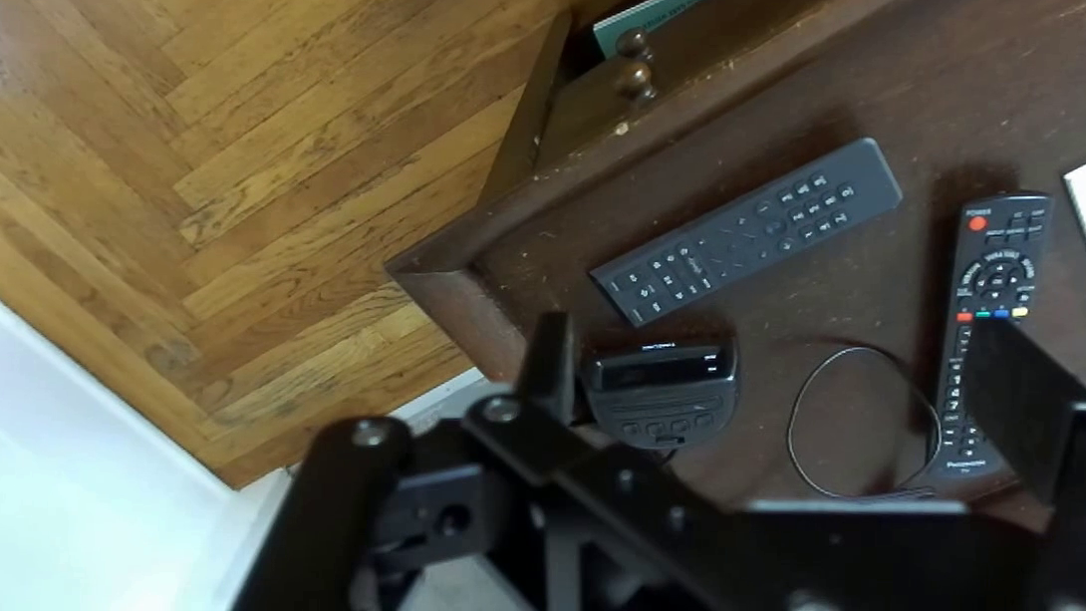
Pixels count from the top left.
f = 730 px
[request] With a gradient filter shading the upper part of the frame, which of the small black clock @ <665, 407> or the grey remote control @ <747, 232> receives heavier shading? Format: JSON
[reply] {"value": "the grey remote control"}
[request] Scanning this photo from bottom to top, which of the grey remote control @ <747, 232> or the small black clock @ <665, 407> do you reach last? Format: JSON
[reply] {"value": "the grey remote control"}
